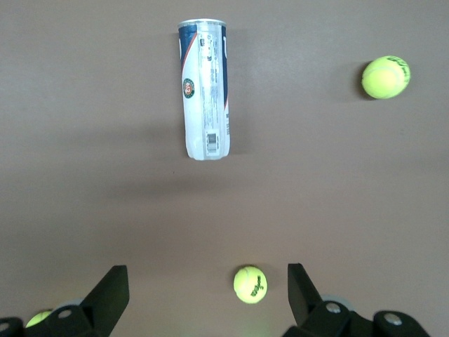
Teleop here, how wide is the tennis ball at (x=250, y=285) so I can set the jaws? 69 mm or so.
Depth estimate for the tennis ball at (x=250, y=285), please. Depth: 528 mm.
